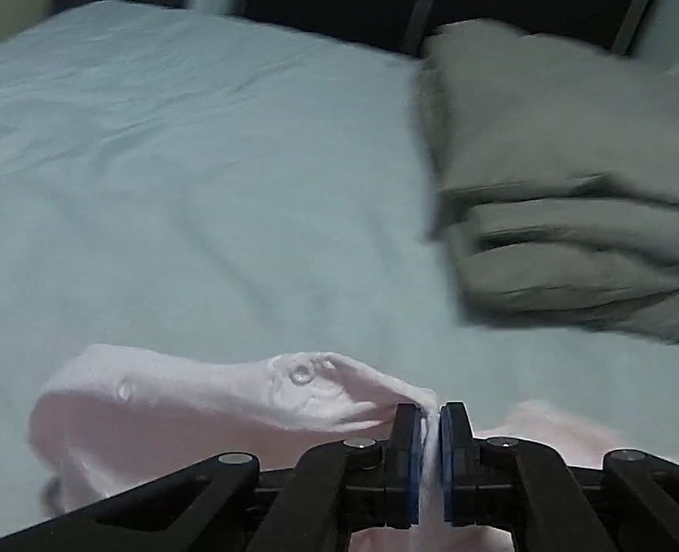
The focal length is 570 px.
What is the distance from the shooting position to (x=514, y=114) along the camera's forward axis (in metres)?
0.722

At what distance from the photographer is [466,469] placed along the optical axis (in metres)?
0.102

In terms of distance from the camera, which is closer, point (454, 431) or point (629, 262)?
point (454, 431)

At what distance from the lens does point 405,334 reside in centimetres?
56.4

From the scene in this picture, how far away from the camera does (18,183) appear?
0.608 meters

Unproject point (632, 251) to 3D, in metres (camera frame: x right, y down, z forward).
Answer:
(0.358, -0.031, 0.638)

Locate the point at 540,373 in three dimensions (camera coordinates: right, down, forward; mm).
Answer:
(208, 103, 567)

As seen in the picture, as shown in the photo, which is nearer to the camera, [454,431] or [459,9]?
[454,431]

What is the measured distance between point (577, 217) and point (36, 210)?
2.060 feet

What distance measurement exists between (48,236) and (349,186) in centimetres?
40.7

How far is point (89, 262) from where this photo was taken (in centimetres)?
53.6

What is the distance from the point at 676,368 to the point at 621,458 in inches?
25.93

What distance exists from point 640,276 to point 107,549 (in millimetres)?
690

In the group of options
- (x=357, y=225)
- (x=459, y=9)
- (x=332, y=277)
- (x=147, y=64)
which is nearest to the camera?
(x=332, y=277)

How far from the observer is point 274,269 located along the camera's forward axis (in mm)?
598

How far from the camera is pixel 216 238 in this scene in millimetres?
618

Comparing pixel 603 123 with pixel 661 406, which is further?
pixel 603 123

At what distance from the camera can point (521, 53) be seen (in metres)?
1.018

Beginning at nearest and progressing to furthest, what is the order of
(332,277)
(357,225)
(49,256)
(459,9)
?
(49,256), (332,277), (357,225), (459,9)

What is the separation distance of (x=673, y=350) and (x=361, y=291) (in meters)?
0.423

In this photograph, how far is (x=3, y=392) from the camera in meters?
0.391

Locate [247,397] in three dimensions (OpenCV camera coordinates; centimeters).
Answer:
(-3.0, 3.8, 17.8)

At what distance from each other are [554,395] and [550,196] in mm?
253
